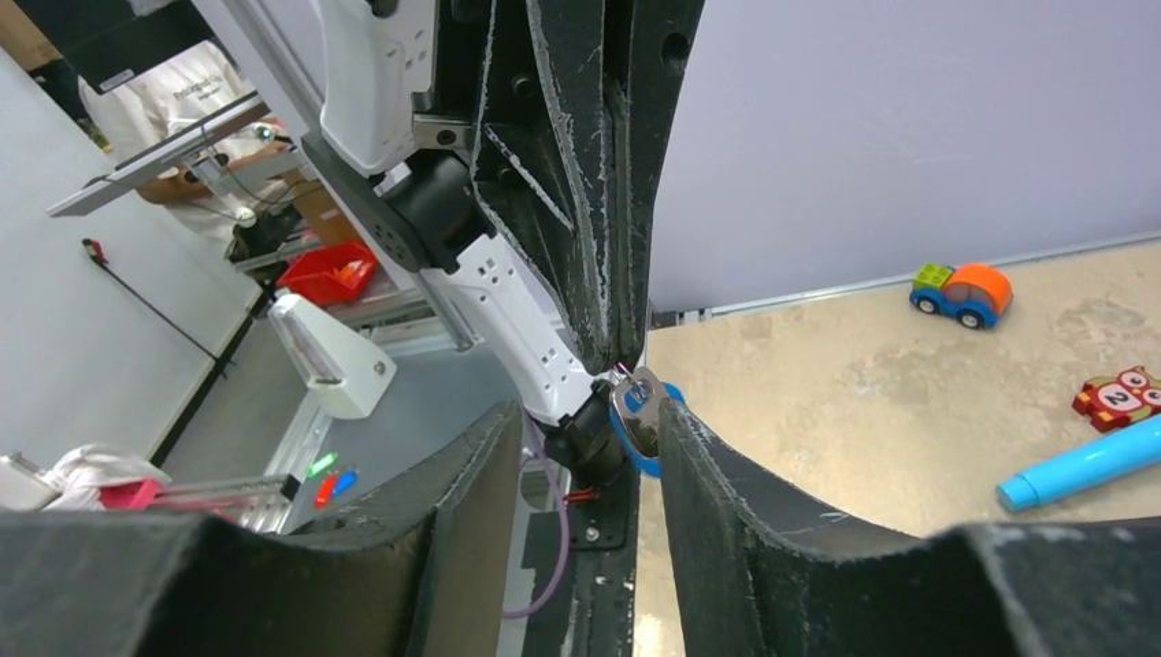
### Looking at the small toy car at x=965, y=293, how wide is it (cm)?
6 cm

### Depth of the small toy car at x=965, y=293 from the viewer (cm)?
66 cm

